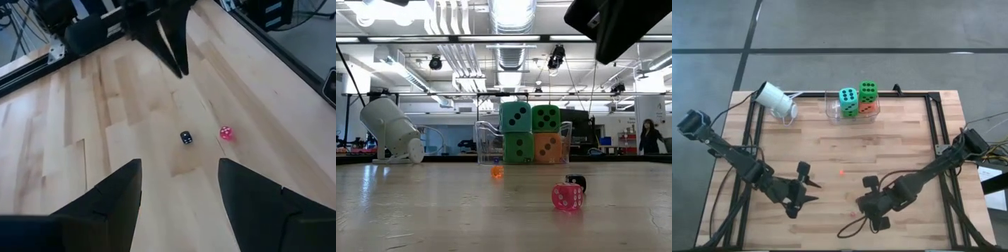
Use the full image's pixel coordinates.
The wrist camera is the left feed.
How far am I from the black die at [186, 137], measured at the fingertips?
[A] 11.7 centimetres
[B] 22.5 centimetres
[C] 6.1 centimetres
B
